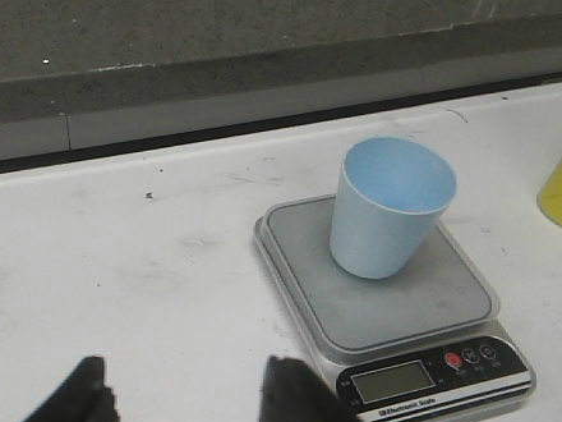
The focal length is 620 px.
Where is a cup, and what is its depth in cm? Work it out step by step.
Location: (396, 184)
Opposite edges: (340, 265), (420, 145)
Size in pixels = √((420 − 340)² + (265 − 145)²) = 144 px
True size ≈ 10.0 cm
Depth = focal length × true size / size in pixels = 620 × 10.0 / 144 = 43.1 cm
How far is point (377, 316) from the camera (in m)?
0.442
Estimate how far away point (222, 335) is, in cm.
46.7
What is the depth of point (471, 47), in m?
0.633
